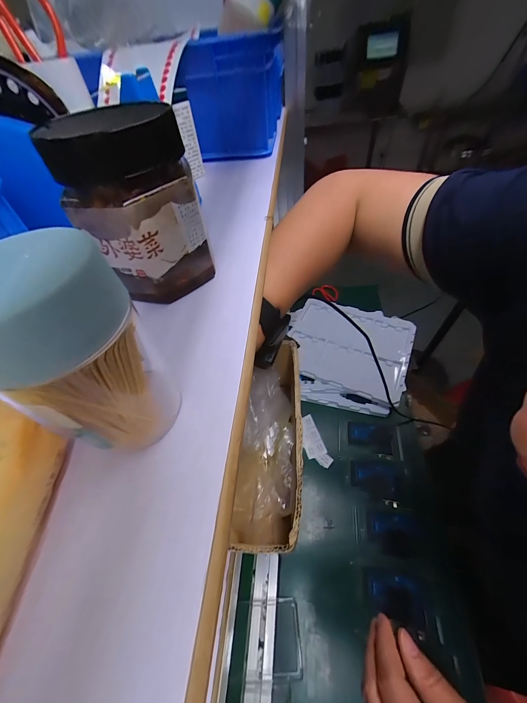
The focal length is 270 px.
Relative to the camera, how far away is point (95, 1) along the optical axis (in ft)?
1.196

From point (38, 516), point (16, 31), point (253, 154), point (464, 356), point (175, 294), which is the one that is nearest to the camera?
point (38, 516)

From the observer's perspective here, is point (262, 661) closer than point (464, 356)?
Yes

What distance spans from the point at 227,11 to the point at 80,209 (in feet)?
1.536

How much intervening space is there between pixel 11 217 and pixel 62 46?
0.596 feet

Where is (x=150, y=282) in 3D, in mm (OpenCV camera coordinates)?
(-72, -44, 172)

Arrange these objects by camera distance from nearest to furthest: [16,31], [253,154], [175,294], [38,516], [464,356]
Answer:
[38,516] → [175,294] → [16,31] → [253,154] → [464,356]

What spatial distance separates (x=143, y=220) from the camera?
145mm

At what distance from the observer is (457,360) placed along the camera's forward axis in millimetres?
1396

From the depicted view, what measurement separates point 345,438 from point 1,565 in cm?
60.3

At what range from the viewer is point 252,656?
41.8 centimetres

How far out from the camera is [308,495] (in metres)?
0.544

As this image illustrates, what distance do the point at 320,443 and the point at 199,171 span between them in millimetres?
550

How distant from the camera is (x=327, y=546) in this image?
1.617ft

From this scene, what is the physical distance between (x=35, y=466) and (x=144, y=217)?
12.4 cm

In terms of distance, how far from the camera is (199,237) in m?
0.174

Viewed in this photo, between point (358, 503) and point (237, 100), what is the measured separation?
67.1 centimetres

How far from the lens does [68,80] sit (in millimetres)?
256

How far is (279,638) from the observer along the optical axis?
1.371 ft

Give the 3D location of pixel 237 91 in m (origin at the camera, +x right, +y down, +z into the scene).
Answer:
(-0.031, -0.306, 0.317)

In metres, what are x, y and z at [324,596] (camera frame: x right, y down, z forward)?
(0.102, 0.409, 0.450)

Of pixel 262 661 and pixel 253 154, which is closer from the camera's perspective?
pixel 253 154

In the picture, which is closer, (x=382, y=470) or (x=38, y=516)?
(x=38, y=516)
